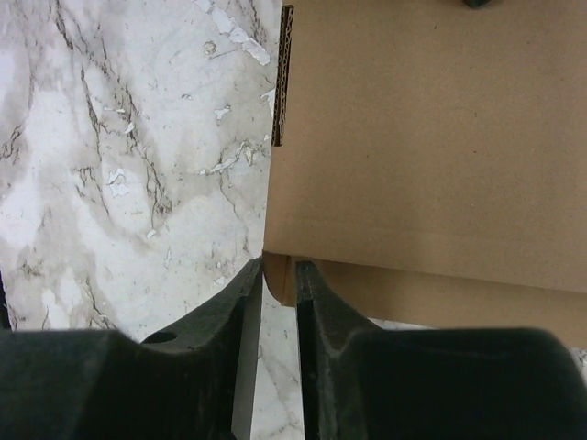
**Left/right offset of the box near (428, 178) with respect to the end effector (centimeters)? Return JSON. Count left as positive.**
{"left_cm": -5.3}

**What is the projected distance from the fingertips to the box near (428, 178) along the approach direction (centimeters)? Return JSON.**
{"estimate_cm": 0.9}

